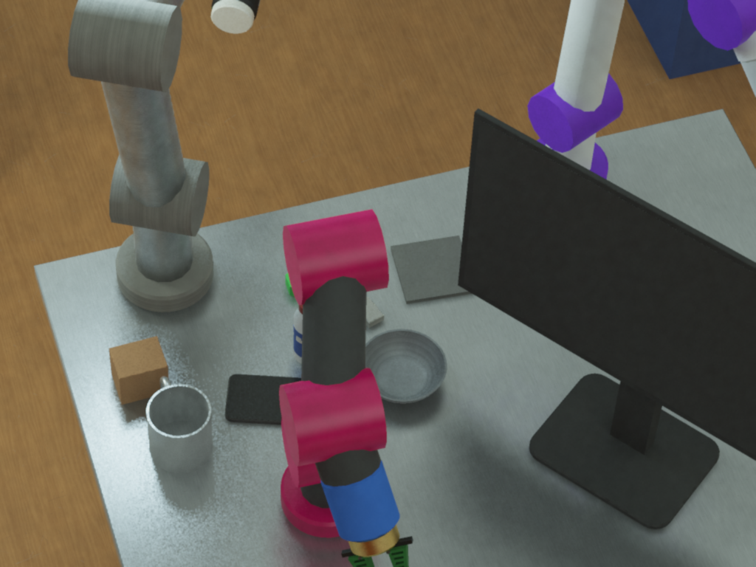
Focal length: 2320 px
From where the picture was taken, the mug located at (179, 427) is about 10.3 ft away.
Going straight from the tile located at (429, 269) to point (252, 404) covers 1.1 ft.
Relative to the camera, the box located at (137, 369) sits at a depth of 10.2 ft.
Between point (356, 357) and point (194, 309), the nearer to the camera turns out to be point (356, 357).
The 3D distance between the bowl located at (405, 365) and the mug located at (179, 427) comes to 1.1 ft.
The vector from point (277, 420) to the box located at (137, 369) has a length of 0.7 ft.
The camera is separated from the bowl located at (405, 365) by 10.5 ft.
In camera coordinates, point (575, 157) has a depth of 11.0 ft.
